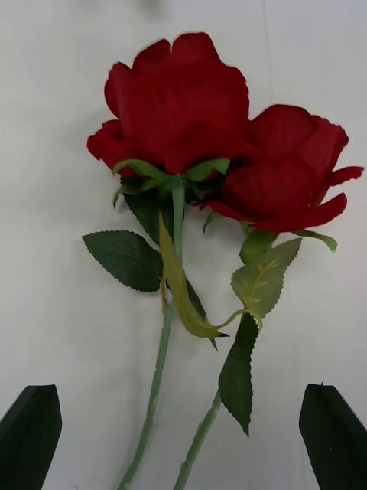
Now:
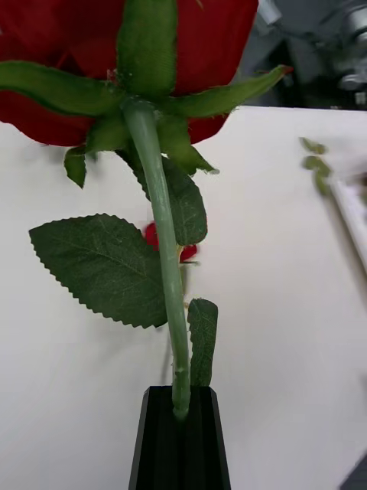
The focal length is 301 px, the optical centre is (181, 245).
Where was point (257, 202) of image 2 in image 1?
out of view
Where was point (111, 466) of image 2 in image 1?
out of view
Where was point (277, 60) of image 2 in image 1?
out of view
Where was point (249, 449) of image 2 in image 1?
out of view
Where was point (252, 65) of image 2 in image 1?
out of view
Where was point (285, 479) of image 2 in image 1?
out of view
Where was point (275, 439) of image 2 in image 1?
out of view
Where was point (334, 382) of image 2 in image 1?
out of view
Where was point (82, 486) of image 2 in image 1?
out of view
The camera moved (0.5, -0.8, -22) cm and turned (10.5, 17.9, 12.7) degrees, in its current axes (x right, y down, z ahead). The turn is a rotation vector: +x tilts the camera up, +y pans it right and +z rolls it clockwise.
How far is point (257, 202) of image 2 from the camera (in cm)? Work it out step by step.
Match in image 1: out of view, so can't triangulate
Depth by eye: about 58.1 cm
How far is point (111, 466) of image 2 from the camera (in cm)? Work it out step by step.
Match in image 1: out of view, so can't triangulate
Depth by eye: about 34.5 cm
